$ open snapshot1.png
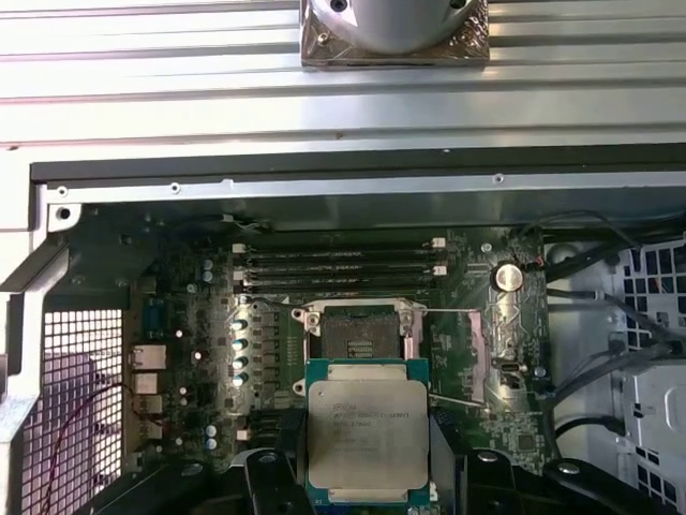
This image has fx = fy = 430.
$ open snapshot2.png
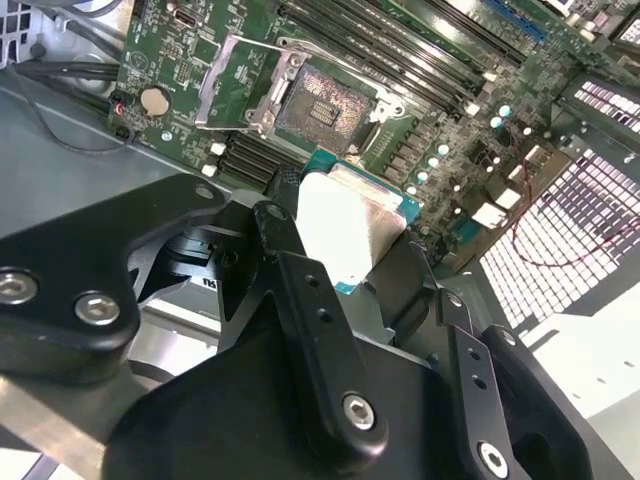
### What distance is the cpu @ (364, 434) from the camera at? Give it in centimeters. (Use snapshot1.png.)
15.1 centimeters

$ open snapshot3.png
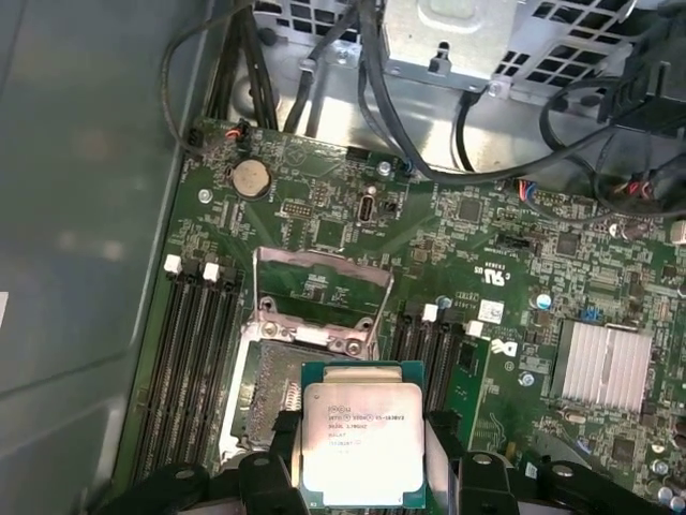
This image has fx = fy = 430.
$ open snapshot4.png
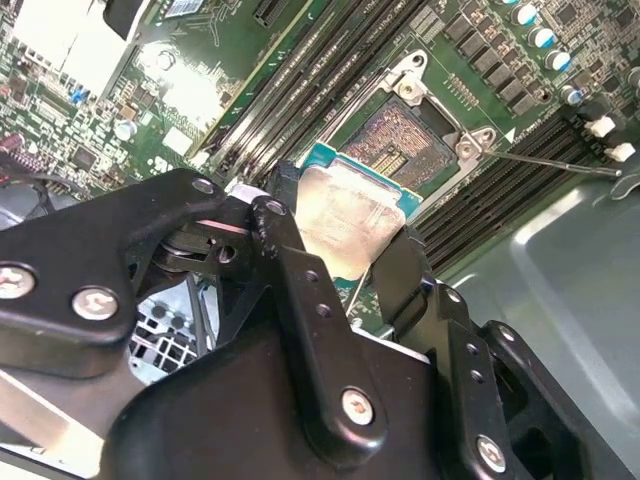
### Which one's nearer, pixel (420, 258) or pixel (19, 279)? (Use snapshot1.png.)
pixel (19, 279)

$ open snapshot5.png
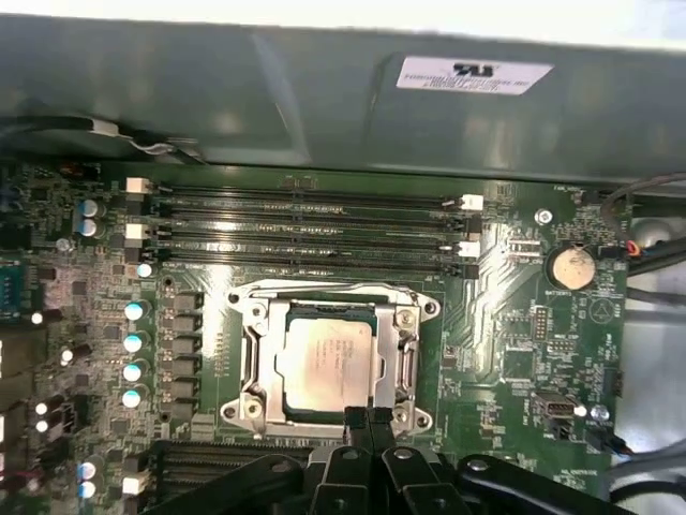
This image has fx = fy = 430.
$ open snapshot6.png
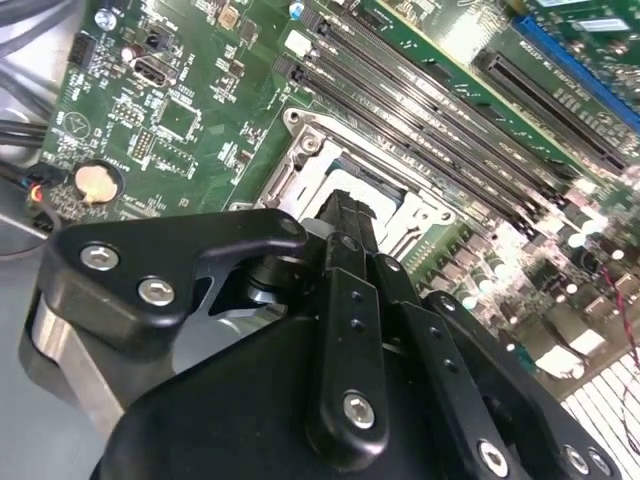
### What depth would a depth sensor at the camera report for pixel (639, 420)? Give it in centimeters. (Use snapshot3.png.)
23.4 centimeters

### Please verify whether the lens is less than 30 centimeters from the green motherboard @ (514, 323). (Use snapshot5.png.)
yes

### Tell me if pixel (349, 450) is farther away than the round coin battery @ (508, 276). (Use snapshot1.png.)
no

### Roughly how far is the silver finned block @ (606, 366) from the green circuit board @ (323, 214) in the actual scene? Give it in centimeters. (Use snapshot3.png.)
17.3 centimeters

